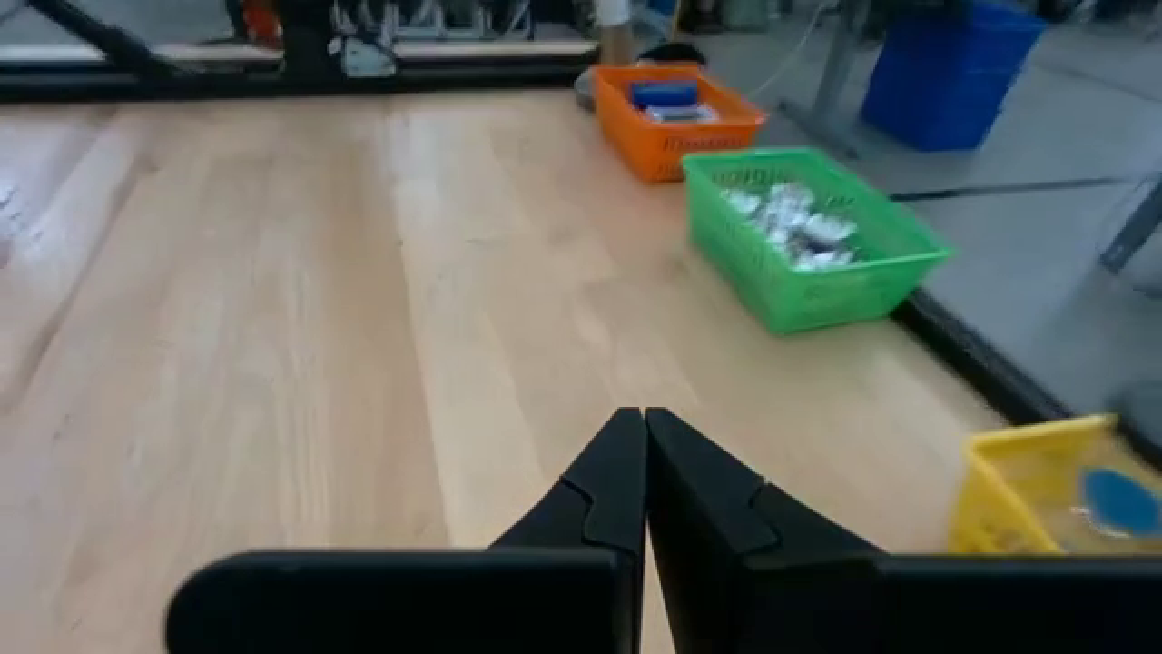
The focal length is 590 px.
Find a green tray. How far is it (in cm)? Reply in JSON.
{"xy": [801, 300], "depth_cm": 34.0}
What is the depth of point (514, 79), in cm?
67.3
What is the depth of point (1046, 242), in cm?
229.3
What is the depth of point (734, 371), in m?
0.338
